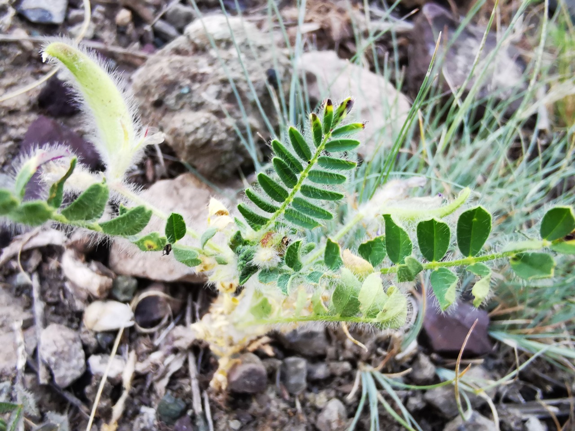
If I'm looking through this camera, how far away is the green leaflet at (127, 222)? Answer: 14.1 centimeters.
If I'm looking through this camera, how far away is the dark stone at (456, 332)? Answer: 22.0 centimeters.
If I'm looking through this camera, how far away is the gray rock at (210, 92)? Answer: 23.1 centimeters.
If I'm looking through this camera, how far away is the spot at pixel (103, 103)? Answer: 16.2 centimeters.
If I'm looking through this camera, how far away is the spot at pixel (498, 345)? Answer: 23.3 centimeters.
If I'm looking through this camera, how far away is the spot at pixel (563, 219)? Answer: 13.5 centimeters.
